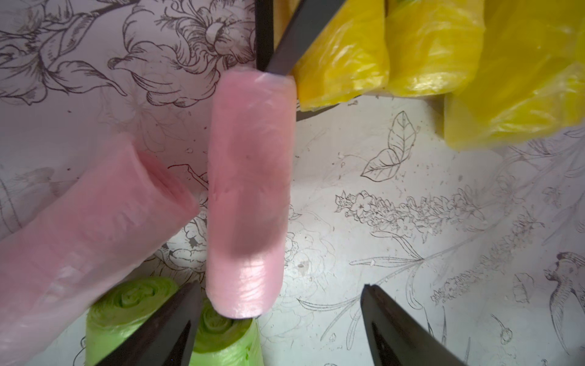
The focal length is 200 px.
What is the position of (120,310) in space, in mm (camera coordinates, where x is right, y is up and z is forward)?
(-90, -68, 114)

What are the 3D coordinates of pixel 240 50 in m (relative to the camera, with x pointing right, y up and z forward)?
(-0.031, 0.086, 0.147)

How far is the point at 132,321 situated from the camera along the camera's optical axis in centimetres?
10.9

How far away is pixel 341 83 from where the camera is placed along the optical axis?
105 mm

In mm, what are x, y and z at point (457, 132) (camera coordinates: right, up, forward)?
(136, 34, 159)

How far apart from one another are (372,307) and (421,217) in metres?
0.148

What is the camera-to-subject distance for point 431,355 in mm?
60

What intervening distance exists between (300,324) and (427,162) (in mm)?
184

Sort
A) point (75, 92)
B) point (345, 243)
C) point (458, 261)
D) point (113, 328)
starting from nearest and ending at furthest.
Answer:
point (113, 328) → point (75, 92) → point (345, 243) → point (458, 261)

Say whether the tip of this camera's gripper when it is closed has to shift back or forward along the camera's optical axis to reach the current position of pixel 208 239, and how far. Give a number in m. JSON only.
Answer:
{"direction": "forward", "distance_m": 0.033}

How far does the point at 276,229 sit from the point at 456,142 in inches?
6.33

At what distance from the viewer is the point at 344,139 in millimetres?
174

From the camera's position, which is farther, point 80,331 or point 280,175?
point 80,331

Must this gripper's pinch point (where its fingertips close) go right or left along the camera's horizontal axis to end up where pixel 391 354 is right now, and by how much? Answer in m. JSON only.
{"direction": "right", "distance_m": 0.041}

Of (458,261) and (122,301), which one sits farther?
(458,261)

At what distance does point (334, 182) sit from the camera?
176 mm

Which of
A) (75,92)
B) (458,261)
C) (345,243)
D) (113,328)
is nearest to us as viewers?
(113,328)

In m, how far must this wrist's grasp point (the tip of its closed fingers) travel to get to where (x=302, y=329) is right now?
0.119

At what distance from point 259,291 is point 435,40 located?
177 mm

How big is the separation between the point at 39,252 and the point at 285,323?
168mm

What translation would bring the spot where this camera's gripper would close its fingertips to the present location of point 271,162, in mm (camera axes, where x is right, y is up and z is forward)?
(-7, 59, 22)

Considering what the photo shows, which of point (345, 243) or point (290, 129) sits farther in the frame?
point (345, 243)

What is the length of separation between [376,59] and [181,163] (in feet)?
0.446

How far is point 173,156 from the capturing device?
145 millimetres

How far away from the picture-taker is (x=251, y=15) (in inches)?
5.76

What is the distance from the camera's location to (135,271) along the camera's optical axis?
14.8cm

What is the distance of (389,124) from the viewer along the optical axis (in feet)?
0.597
